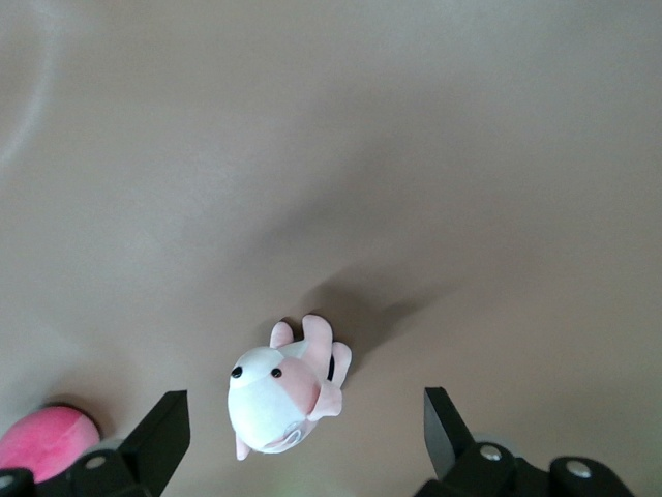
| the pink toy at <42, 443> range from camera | 62.0 centimeters. |
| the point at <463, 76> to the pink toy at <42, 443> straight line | 78.1 centimeters. |
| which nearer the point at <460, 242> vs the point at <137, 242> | The point at <460, 242>. |
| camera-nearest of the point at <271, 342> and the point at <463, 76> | The point at <463, 76>. |
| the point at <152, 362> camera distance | 63.5 centimeters. |
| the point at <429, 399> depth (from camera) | 13.5 centimeters. |
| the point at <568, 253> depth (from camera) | 43.7 centimeters. |
